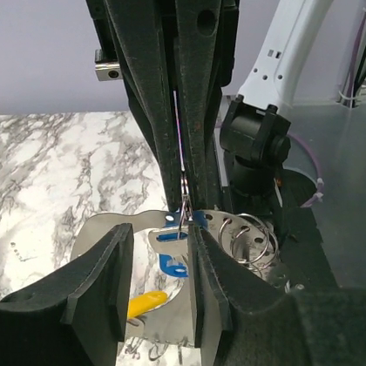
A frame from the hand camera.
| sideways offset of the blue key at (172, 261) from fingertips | 5 millimetres to the right |
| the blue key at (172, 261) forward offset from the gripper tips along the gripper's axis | 5 millimetres |
